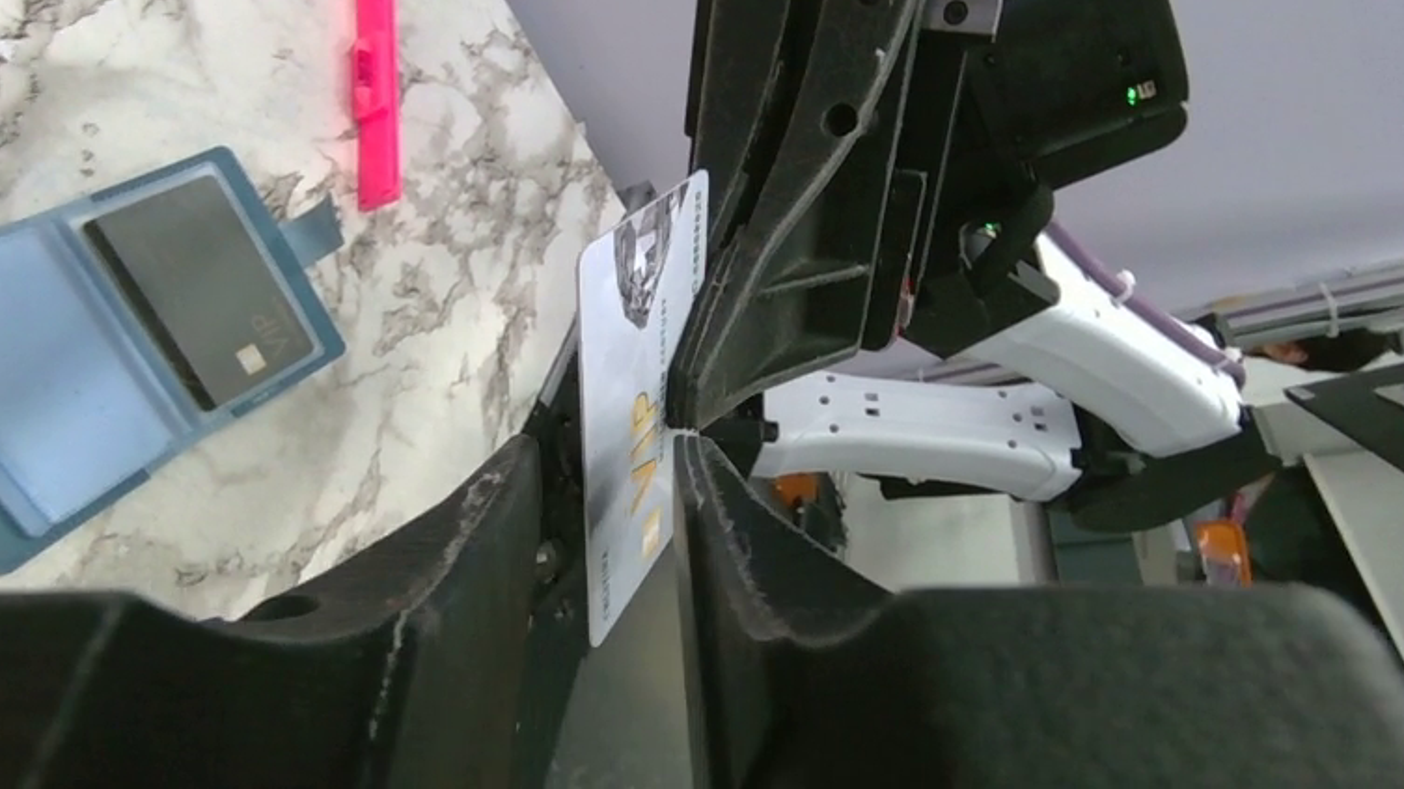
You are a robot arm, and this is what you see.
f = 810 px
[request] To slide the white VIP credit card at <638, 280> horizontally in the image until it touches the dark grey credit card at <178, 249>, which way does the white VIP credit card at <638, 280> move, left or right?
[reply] left
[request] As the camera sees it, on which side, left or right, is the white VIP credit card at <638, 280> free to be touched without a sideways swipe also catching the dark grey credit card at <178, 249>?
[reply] right
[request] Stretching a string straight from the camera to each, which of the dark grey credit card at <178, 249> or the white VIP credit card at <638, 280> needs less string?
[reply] the white VIP credit card
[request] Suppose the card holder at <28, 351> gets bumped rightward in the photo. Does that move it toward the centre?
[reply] yes
